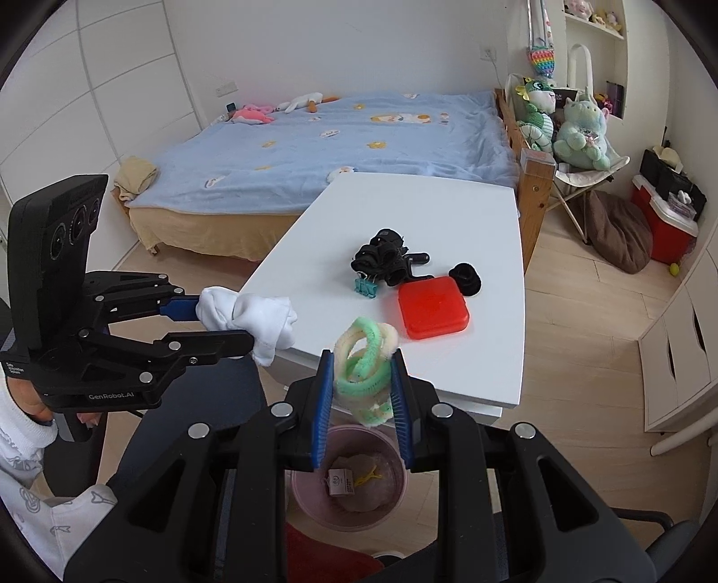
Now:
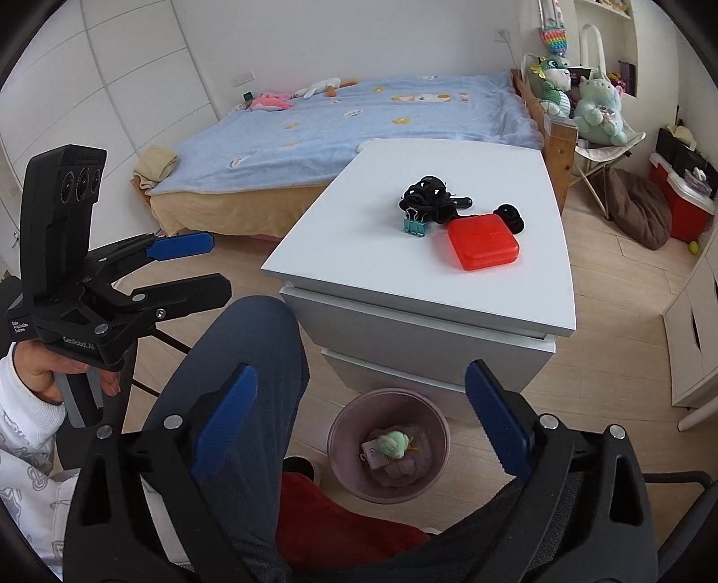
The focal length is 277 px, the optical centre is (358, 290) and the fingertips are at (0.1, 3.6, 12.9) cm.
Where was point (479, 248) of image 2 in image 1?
[425, 319]
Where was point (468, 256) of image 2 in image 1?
[413, 328]
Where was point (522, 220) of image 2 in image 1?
[479, 280]
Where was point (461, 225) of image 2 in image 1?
[411, 291]
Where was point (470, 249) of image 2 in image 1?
[416, 320]
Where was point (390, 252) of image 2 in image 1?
[338, 314]
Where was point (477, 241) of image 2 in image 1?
[425, 311]
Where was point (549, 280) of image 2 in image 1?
[497, 350]
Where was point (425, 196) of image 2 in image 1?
[376, 258]
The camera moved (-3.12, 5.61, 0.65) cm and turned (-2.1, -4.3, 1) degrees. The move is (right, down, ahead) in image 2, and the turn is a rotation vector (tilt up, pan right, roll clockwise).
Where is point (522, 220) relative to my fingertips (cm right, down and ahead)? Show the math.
Same point in image 1: (479, 280)
Lens distortion: too large to triangulate
Depth ~ 26.5 cm
Right of the camera ~ 18.5 cm
Down from the camera ~ -7.9 cm
From the fingertips = (right, down, depth) - fingertips = (18.5, -7.9, 26.5) - (0.1, 3.6, 12.9) = (18.4, -11.5, 13.6) cm
Is that point where the fingertips would close? no
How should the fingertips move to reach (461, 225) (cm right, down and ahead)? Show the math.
Same point in image 1: (411, 291)
Lens distortion: too large to triangulate
Depth ~ 26.3 cm
Right of the camera ~ 10.5 cm
Down from the camera ~ -6.6 cm
From the fingertips = (right, down, depth) - fingertips = (10.5, -6.6, 26.3) - (0.1, 3.6, 12.9) = (10.4, -10.2, 13.4) cm
Is that point where the fingertips would close? no
